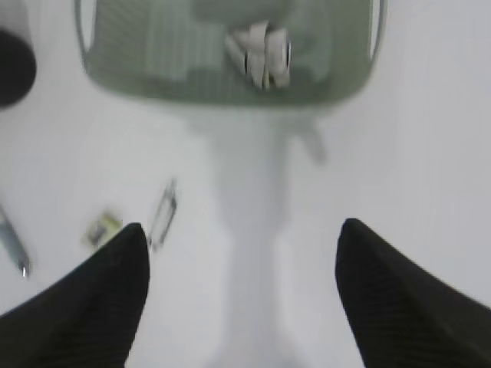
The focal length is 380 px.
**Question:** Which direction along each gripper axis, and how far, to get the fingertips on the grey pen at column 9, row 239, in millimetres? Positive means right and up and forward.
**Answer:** -209, -127, 193

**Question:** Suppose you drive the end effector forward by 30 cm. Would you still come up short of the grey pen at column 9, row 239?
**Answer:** no

